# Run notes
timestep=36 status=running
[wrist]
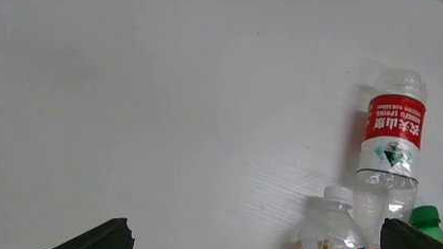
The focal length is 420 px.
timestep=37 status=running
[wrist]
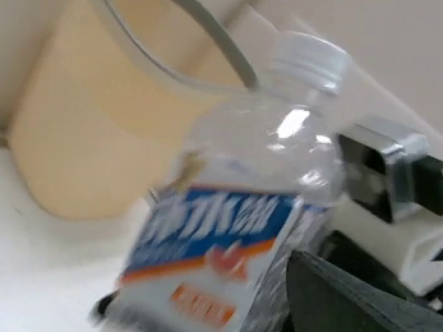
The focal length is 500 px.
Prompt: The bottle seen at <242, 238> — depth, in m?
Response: Depth: 0.192 metres.

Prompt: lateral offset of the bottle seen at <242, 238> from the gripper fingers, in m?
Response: Looks like 0.040 metres right.

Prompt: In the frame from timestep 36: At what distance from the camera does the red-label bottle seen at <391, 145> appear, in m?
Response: The camera is 0.440 metres from the red-label bottle seen at <391, 145>.

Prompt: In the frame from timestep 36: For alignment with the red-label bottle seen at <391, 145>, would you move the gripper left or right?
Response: I'd say right.

